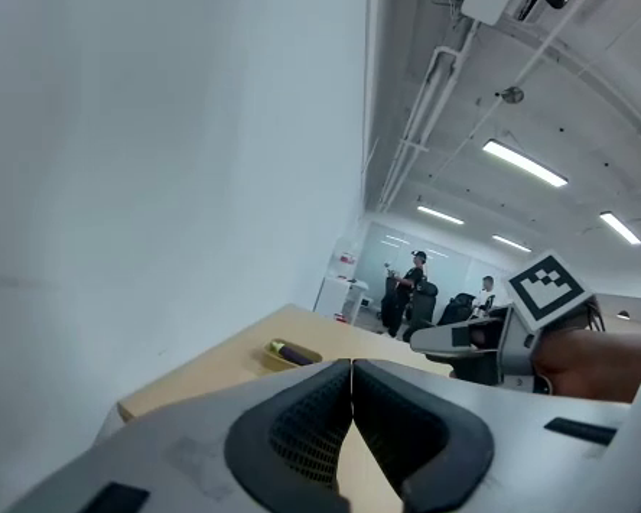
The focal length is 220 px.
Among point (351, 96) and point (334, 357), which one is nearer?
point (334, 357)

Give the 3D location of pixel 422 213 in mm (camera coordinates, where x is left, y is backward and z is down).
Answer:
(-2243, -4456, -969)

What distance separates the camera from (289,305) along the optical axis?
3.903 ft

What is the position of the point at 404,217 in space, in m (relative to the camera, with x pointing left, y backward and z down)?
(-1.854, -4.538, -0.868)

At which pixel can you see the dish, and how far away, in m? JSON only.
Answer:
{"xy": [289, 351], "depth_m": 0.614}

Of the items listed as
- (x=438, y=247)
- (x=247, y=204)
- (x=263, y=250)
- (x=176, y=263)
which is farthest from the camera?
(x=438, y=247)

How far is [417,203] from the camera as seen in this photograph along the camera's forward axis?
174.31 inches

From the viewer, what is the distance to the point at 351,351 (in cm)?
82.4

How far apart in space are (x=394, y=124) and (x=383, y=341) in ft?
11.03

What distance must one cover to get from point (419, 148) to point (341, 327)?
91.04 inches

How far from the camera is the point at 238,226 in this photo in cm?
52.3

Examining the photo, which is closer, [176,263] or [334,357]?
[176,263]

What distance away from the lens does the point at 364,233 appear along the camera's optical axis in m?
4.65

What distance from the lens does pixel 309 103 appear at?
60.5 cm

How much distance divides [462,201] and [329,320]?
4671mm

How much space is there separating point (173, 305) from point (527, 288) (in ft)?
1.75

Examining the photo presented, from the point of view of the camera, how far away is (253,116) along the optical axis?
0.41 metres

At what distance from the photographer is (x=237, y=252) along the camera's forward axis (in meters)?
0.56
